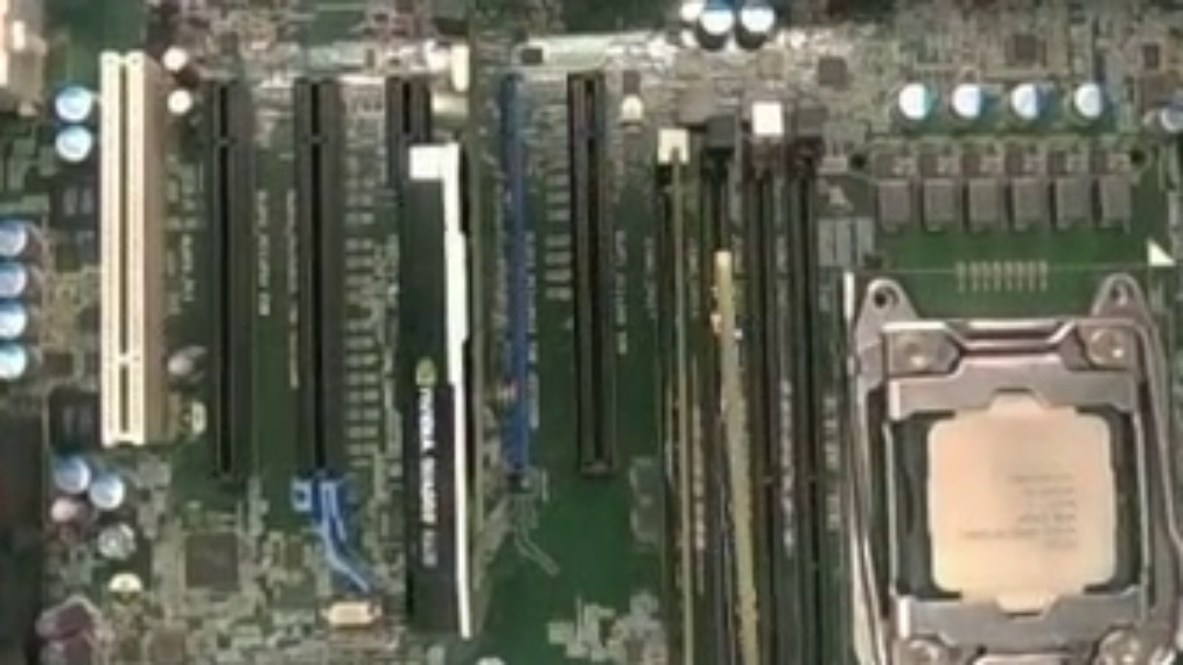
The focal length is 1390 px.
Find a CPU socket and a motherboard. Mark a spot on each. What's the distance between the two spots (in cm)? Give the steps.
CPU socket: pixel (1016, 547), depth ≈ 31.3 cm
Motherboard: pixel (621, 239), depth ≈ 32.1 cm
Offset across the image ≈ 11.3 cm
Depth offset = 32.1 - 31.3 = 0.8 cm
Distance = sqrt(offset across the image^2 + depth offset^2) = sqrt(11.3^2 + 0.8^2) = 11.3 cm
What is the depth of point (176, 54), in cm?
30.6
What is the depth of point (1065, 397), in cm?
31.7
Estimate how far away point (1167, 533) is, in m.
0.320
